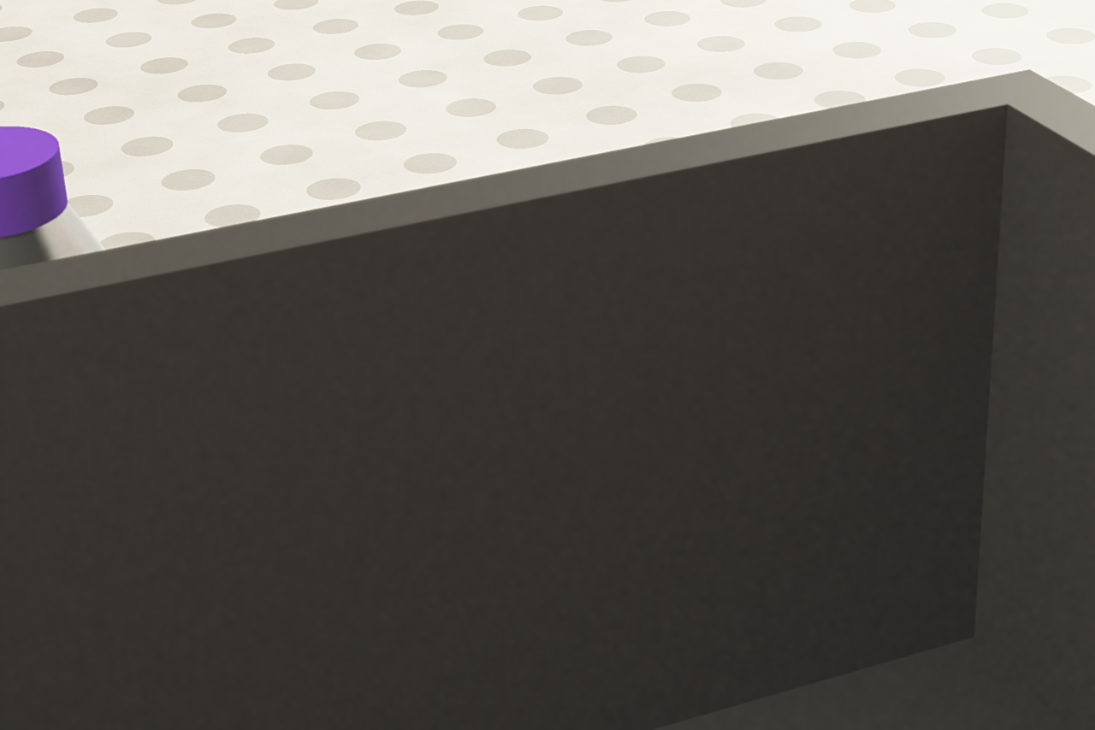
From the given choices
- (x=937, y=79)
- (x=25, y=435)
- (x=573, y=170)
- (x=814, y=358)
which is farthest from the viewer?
(x=937, y=79)

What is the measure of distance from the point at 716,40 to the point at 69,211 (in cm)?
36.2

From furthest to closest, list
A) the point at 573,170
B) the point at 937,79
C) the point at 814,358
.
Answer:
the point at 937,79 > the point at 814,358 > the point at 573,170

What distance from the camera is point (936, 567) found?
17.26 inches

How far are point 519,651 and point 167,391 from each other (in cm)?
9.1

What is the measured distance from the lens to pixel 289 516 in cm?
37.5

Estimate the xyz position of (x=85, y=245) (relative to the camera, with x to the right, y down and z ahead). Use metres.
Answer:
(-0.098, -0.025, 0.468)

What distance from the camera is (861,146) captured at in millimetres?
388

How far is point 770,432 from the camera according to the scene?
40.8 cm

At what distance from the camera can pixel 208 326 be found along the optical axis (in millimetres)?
354

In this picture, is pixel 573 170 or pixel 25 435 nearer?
pixel 25 435

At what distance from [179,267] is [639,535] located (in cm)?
10.6

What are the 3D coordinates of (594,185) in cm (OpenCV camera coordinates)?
(0.8, -3.0, 37.1)

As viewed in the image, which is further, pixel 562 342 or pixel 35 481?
pixel 562 342

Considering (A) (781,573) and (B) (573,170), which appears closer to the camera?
(B) (573,170)

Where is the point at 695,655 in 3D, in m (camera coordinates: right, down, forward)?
(0.029, 0.056, 0.424)

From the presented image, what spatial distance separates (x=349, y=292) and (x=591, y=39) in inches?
17.38

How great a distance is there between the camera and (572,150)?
2.287 feet

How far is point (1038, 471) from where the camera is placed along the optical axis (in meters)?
0.413

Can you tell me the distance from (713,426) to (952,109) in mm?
72

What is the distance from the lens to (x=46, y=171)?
0.455 m

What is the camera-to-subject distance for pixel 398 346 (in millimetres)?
369
